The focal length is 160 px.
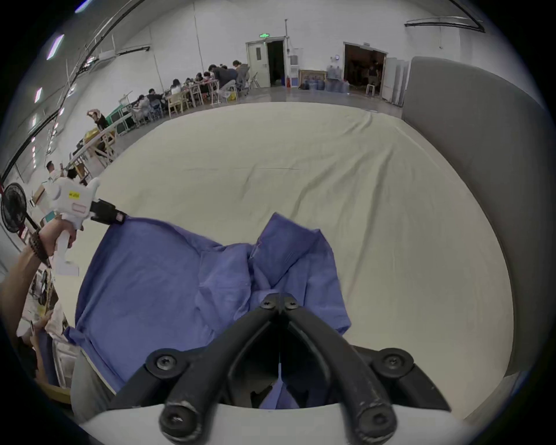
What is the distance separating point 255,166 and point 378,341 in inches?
17.08

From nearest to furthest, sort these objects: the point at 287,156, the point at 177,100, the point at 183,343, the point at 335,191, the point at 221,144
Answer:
the point at 183,343
the point at 335,191
the point at 287,156
the point at 221,144
the point at 177,100

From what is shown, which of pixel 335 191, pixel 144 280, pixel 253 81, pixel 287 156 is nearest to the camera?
pixel 144 280

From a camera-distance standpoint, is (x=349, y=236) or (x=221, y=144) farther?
(x=221, y=144)

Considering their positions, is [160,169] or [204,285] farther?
[160,169]

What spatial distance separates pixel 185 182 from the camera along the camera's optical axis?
390 mm

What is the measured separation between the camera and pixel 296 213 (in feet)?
0.969

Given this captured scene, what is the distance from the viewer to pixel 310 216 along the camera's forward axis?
0.289m

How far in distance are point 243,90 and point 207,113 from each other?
463.0 cm

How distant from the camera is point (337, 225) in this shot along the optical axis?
27.3 cm

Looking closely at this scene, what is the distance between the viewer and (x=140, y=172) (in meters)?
0.487

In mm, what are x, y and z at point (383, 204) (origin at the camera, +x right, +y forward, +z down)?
(221, 297, -39)

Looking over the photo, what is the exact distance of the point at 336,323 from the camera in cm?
17.4

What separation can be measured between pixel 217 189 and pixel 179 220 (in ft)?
0.360

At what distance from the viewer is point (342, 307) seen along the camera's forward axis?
0.617 ft

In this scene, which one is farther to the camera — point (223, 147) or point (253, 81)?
point (253, 81)

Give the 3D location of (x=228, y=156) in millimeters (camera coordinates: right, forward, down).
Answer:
(-147, 451, -197)

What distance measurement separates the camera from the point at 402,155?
16.85 inches

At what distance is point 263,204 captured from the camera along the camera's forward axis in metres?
0.315

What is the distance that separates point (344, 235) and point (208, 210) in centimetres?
26.2

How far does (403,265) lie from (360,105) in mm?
4634

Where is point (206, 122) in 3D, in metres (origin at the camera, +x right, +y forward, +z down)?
(-0.398, 0.758, -0.562)

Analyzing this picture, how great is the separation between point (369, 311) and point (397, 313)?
0.159 feet
